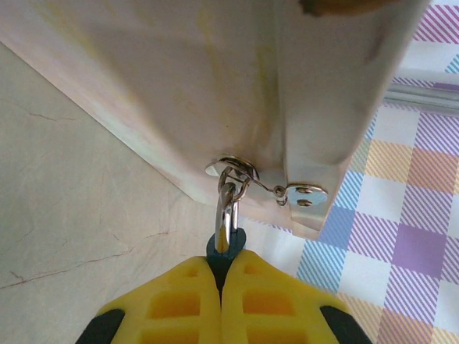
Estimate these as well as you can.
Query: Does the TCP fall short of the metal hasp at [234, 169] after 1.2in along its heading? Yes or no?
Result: no
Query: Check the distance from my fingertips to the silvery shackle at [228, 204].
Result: 0.02m from the fingertips.
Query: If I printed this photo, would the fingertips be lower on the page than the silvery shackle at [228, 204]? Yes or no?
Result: Yes.
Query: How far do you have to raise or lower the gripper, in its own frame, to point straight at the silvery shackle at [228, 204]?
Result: Move 0.02m up.
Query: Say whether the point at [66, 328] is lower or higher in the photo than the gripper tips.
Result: The point at [66, 328] is lower in the photo.
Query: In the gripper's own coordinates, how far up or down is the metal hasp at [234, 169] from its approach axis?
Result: Move the gripper 0.03m up.
